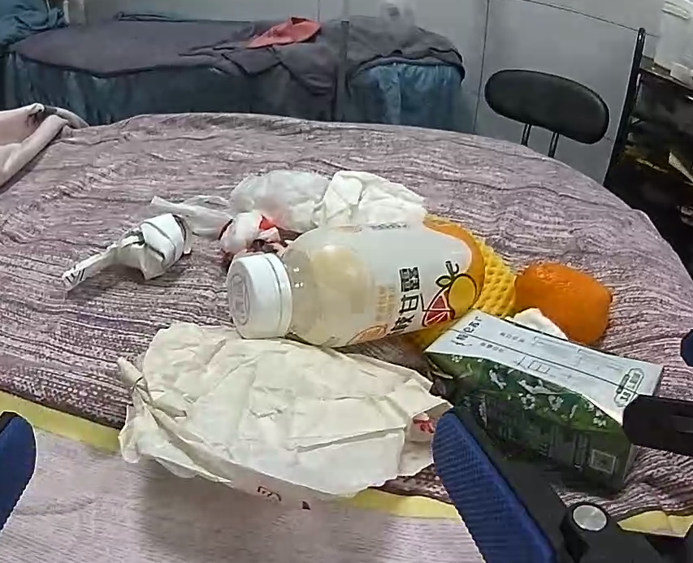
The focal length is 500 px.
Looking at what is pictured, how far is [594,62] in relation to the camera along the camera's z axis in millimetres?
1087

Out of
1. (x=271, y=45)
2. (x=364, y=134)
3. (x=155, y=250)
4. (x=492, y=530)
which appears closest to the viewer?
(x=492, y=530)

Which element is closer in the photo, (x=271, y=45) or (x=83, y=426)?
(x=83, y=426)

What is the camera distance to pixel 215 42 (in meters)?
0.99

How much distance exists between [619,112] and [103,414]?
132.1cm

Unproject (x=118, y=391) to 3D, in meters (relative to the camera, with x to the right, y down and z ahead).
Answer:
(-0.100, 0.050, 0.202)

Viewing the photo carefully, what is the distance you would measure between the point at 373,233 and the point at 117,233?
0.710 feet

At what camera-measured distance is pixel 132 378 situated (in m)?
0.17

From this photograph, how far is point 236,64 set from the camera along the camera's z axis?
854 millimetres

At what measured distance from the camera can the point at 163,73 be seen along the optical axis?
97.2 centimetres

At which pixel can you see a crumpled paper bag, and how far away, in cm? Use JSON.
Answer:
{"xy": [275, 402], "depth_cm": 17.7}

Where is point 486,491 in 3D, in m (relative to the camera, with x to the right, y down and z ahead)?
(0.030, 0.041, 0.091)

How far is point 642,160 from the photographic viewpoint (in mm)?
727

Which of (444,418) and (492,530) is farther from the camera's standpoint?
(444,418)

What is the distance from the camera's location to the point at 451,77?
3.622 ft

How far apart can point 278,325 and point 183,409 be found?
0.237 feet

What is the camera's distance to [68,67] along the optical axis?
124.1 centimetres

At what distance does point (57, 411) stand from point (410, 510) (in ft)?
0.52
